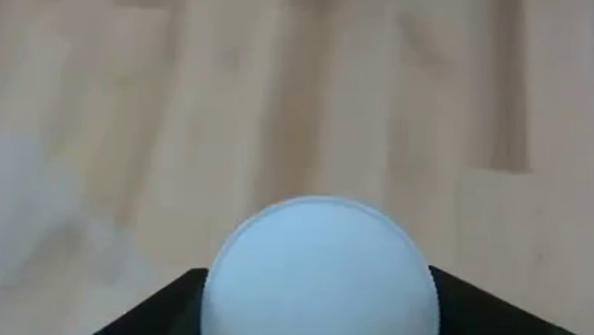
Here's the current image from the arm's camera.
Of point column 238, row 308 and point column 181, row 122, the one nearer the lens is point column 238, row 308.
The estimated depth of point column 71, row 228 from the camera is 30cm.
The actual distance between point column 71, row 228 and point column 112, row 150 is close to 6cm.
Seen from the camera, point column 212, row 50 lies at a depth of 36cm.
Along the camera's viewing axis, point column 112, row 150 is 33cm out.
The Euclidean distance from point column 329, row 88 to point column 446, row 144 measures 9cm.
